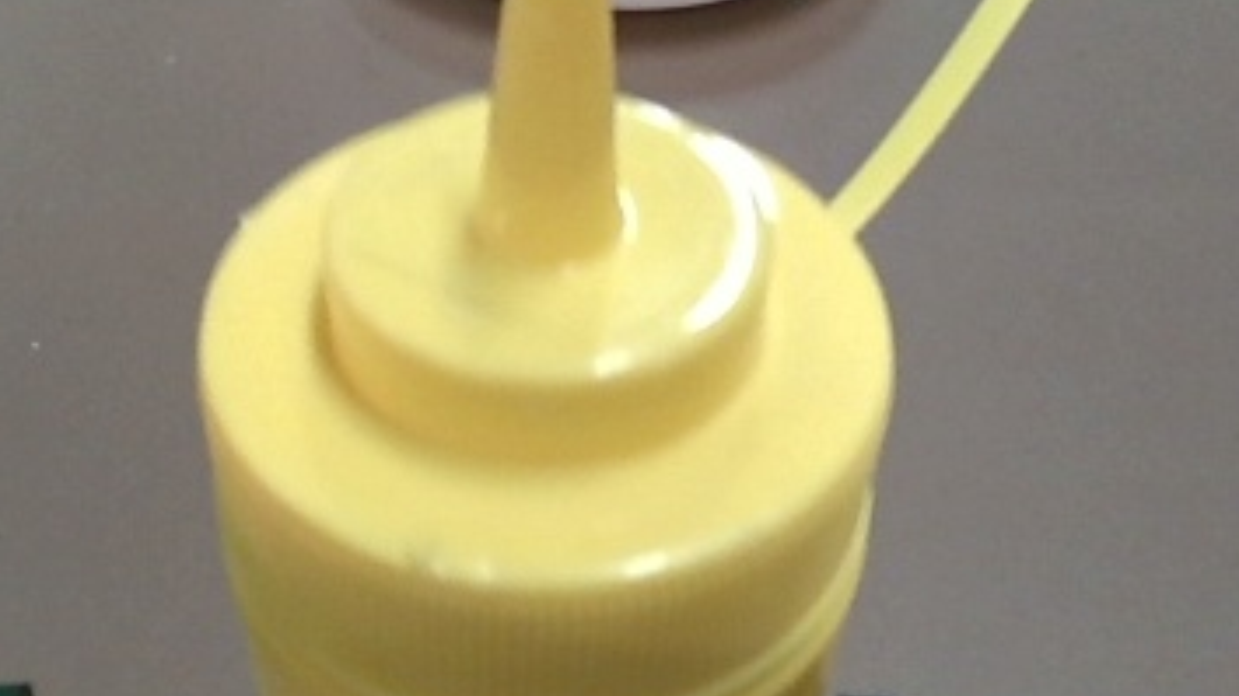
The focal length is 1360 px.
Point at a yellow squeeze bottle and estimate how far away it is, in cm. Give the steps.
Location: (547, 354)
Endpoints: (218, 477), (869, 477)
Span in the image = 869 − 218 = 651 px
True span ≈ 5.1 cm
Depth = focal length × true span ÷ span in the image = 1360 × 5.1 ÷ 651 = 10.7 cm
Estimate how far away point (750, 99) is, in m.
0.417
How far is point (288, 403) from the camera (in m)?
0.104
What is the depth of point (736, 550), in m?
0.098
